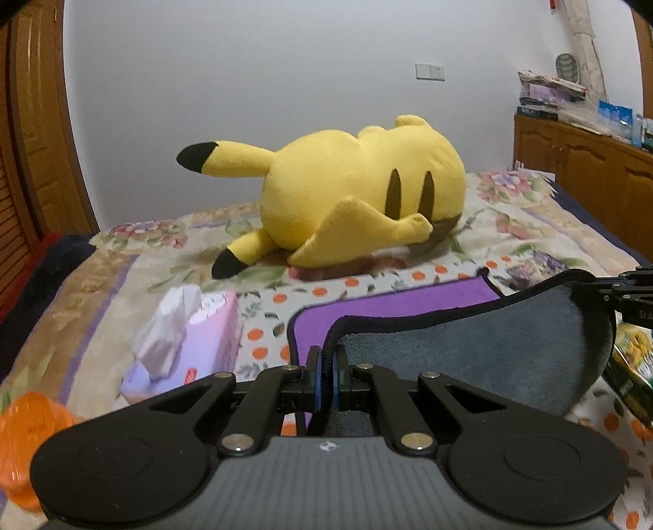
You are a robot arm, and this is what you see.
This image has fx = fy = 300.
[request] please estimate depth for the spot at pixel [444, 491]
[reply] about 4.3cm
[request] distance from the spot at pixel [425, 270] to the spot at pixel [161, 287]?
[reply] about 46.1cm
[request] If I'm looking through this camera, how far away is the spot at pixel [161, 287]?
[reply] about 50.3cm
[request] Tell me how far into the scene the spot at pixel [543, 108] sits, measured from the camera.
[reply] about 115.5cm
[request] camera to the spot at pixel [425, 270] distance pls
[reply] about 45.2cm
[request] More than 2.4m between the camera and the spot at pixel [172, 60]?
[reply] no
